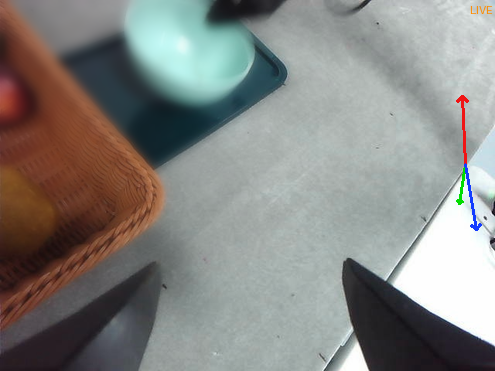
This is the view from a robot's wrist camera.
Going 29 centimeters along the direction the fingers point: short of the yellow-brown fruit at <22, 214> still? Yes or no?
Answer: no
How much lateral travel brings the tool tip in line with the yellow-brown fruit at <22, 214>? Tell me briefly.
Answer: 16.7 centimeters left, approximately.
